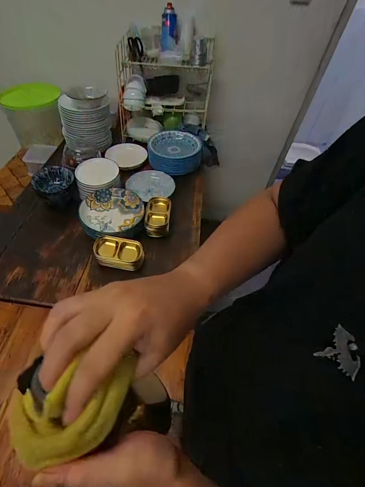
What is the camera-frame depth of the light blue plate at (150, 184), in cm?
110.6
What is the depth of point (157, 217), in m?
0.922
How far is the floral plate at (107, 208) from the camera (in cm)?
94.7
